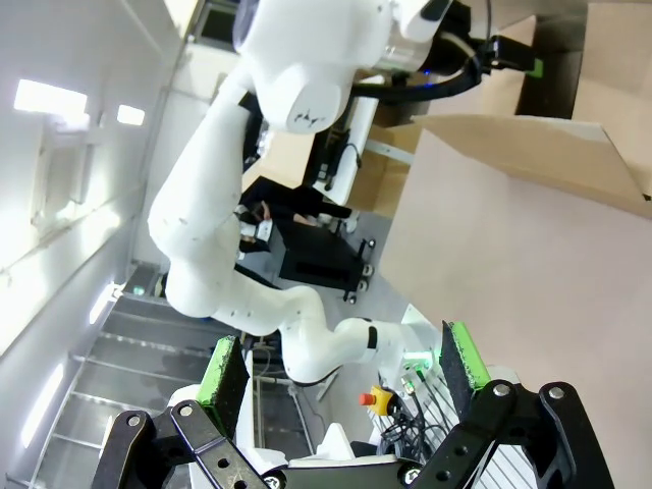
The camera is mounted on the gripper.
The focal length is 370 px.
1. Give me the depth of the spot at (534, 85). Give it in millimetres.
approximately 554 millimetres
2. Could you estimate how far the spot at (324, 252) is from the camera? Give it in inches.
approximately 113.8 inches
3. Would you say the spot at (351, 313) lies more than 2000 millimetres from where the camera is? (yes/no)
yes
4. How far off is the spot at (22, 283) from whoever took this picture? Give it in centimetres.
approximately 186.1 centimetres
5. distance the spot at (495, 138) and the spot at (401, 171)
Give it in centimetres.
approximately 174.4 centimetres
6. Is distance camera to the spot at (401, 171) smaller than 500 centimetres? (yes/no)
yes
